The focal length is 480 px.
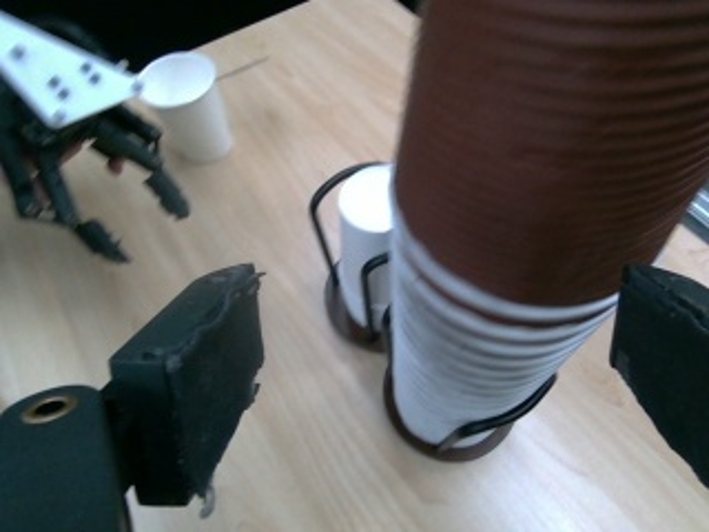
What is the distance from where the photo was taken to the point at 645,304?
80 millimetres

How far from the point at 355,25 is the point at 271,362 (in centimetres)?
46.8

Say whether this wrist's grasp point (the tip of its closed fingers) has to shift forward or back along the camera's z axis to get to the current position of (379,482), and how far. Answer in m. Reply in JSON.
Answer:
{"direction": "forward", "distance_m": 0.249}

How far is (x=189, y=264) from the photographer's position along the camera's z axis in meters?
0.474

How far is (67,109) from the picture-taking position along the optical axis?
292 mm

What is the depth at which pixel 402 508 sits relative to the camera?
0.349 meters

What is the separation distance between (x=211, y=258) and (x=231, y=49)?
1.036 feet

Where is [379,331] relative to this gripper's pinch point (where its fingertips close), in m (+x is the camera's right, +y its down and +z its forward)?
(0.003, 0.047, 0.281)

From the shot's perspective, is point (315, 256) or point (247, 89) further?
point (247, 89)

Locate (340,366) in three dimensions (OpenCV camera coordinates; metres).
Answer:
(-0.011, 0.085, 0.408)

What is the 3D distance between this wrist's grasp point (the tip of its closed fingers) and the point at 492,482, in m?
0.298

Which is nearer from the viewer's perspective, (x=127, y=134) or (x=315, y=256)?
(x=127, y=134)

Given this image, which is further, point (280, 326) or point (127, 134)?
point (280, 326)

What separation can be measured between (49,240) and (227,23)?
528 mm

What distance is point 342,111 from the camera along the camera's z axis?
563mm

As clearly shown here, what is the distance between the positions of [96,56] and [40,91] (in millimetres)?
52

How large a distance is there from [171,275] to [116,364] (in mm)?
426

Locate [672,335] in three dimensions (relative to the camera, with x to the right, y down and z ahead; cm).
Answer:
(5.2, 1.1, 7.3)

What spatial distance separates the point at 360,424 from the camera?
382mm

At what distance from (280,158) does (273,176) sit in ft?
0.084

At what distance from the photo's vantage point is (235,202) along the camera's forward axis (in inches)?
19.97

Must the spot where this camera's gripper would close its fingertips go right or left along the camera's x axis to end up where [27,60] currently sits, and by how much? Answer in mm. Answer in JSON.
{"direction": "left", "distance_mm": 197}

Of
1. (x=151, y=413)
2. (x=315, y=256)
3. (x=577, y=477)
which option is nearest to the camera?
(x=151, y=413)

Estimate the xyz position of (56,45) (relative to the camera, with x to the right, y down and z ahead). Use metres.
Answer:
(-0.168, -0.125, 0.288)

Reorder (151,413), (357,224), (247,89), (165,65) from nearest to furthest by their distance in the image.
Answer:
(151,413) < (357,224) < (165,65) < (247,89)

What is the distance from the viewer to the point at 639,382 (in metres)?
0.084

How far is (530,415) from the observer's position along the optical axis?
372 mm
